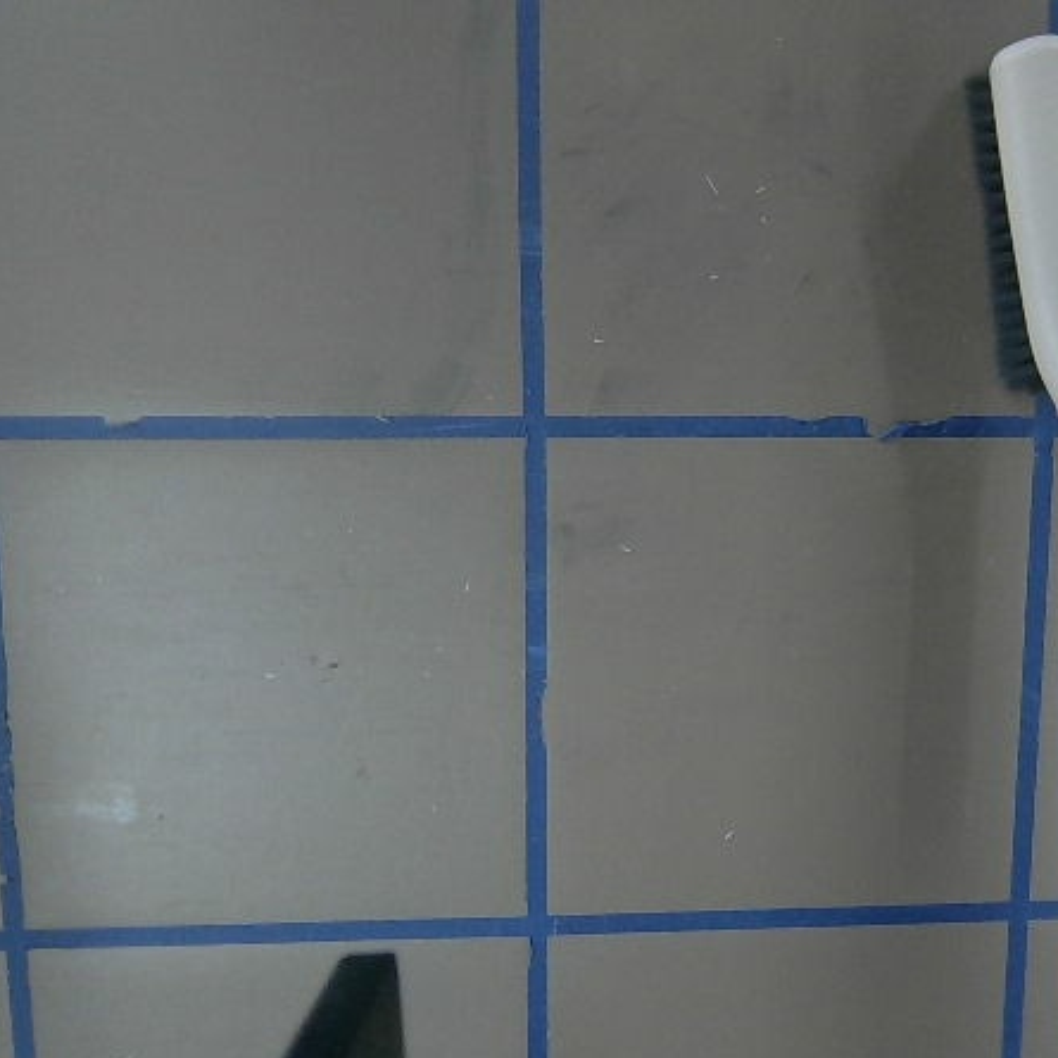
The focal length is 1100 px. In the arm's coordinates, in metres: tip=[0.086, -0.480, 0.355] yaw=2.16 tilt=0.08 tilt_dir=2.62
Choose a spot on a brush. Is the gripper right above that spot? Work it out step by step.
Brush: pixel (1035, 143)
Going straight down, the gripper lands at: (624, 647)
Error right in the picture ≈ 0.172 m
Error up in the picture ≈ 0.211 m
Picture right, in the arm's axes = (cos(yaw), sin(yaw)) = (cos(2.16), sin(2.16)) = (-0.556, 0.831)
Picture up, in the arm's axes = (-sin(yaw), cos(yaw)) = (-0.831, -0.556)
Move = error right × picture right + error up × picture up = 0.172 × (-0.556, 0.831) + 0.211 × (-0.831, -0.556) = (-0.271, 0.026) m
New position = tip + move = (0.086, -0.480) + (-0.271, 0.026) = (-0.185, -0.454) m
Distance to move = √((-0.271)² + 0.026²) = 0.272 m
Lined up (within 0.02 m)? 0.272 ≥ 0.02, so no
